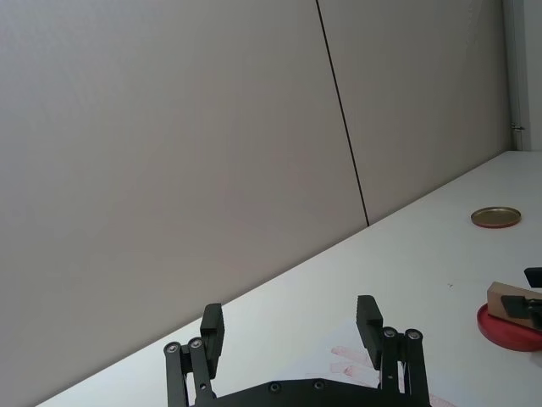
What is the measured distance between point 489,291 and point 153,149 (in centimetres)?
39.7

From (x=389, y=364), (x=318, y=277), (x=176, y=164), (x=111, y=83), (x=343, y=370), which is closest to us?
(x=389, y=364)

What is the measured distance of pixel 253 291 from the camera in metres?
0.484

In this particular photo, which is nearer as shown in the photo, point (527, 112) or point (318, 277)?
point (318, 277)

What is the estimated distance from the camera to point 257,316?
0.427 m

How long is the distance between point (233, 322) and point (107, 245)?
18.3 centimetres

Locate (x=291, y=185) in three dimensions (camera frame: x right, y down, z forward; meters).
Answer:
(0.030, -0.020, 0.511)

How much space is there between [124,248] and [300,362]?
0.808 ft

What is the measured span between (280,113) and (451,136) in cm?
39.4

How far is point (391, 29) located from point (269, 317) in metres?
0.508

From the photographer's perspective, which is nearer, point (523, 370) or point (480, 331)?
point (523, 370)

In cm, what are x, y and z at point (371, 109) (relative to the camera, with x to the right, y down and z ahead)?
(16.9, -15.1, 56.7)

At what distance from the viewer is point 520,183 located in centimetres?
60.3

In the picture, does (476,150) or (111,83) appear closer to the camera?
(111,83)

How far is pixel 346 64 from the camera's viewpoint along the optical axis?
0.534 meters

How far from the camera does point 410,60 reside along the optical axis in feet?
1.950

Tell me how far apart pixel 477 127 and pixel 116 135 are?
69.7cm

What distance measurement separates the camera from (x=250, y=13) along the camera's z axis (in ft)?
1.485

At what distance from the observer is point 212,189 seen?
0.455 meters

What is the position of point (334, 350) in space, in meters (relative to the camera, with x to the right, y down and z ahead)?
(0.064, 0.159, 0.347)

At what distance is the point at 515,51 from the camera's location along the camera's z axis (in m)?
0.692

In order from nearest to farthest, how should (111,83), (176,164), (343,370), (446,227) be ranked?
(343,370) < (111,83) < (176,164) < (446,227)

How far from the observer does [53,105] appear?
14.23 inches
